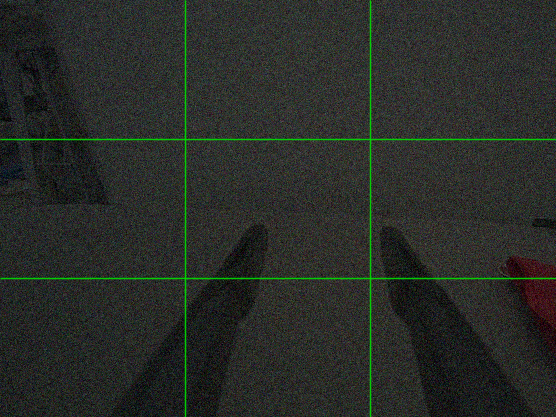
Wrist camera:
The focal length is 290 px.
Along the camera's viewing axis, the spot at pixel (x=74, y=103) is 832 mm out.
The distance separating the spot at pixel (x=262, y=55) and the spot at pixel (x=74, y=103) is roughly 576 mm.
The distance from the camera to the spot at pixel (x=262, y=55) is 603 mm.
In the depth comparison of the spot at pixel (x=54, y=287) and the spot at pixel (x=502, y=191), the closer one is the spot at pixel (x=54, y=287).
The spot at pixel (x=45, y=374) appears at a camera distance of 258 mm.
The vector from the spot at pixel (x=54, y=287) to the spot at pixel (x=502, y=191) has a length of 790 mm.
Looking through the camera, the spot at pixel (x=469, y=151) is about 549 mm away.
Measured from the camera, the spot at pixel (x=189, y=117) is 733 mm away.
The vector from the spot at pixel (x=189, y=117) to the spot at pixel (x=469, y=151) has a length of 654 mm.
